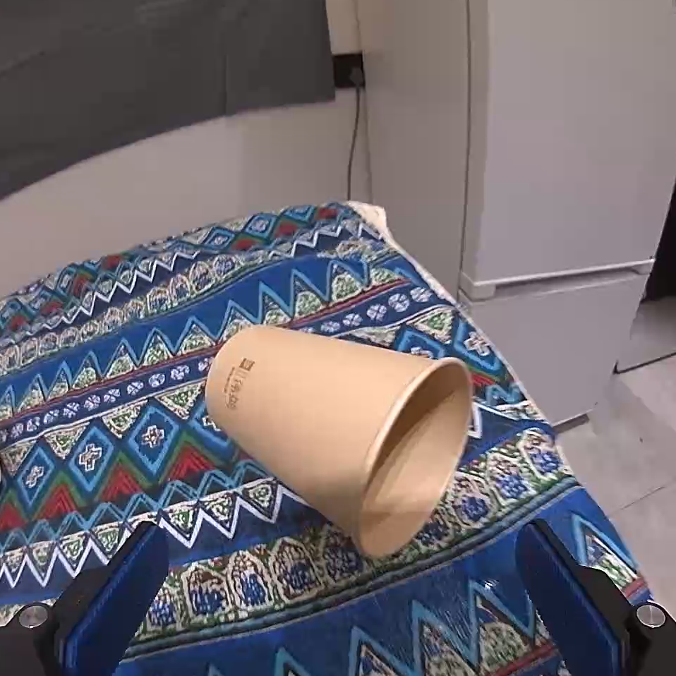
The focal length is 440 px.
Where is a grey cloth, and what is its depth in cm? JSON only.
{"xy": [69, 75], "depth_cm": 58.6}
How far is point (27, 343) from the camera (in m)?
0.273
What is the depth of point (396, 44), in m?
0.588
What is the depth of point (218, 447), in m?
0.197
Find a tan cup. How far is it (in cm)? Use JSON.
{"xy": [363, 428], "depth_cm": 11.9}
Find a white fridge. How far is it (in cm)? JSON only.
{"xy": [528, 68], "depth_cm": 39.8}
